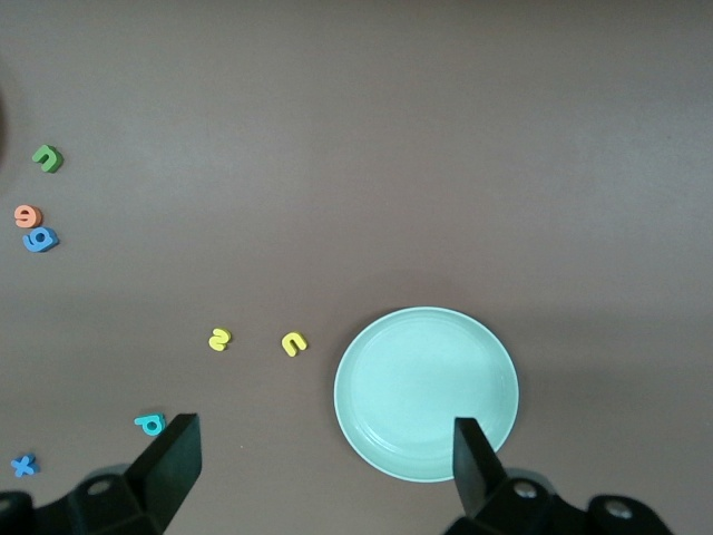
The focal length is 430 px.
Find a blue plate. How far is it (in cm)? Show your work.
Position in the image: (425, 367)
Edge pixels: (347, 440), (502, 344)
Span in the image = √((502 - 347)² + (440 - 344)²) = 182 px
Physical span ≈ 19.9 cm
Distance from the camera = focal length · physical span / span in the image = 430 · 19.9 / 182 = 47.0 cm
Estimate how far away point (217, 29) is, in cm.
45.7
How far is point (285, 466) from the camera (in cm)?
51.0
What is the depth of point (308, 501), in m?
0.513
